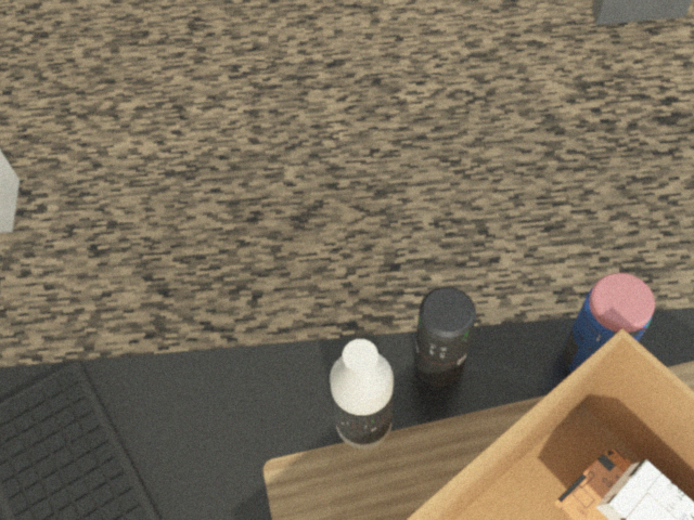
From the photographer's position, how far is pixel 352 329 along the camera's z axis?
1962 mm

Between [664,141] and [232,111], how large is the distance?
1.149 m

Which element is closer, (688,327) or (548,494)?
(548,494)

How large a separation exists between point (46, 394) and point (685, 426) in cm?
63.0

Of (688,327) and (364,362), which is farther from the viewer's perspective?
(688,327)

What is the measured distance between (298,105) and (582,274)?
2.893ft

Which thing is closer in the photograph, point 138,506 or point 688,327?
point 138,506

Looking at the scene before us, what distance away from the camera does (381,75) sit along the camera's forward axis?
7.682 ft

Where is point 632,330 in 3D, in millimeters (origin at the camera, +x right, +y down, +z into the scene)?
(261, 65, 771)

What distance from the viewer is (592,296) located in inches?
30.64

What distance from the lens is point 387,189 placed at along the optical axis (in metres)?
2.153

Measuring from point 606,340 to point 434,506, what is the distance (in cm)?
24.6

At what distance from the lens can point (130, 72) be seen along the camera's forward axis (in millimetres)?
2381

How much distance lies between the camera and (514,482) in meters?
0.830

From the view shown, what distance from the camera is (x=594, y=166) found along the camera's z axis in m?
2.165

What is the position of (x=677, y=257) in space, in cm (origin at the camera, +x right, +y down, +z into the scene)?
(79.3, -0.7, 202.7)

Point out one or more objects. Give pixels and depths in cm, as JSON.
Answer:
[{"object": "can", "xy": [444, 335], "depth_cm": 77.2}, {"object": "jar", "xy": [608, 316], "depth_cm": 76.6}, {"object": "bottle", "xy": [362, 394], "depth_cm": 73.8}]

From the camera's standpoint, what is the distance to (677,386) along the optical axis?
0.700 metres
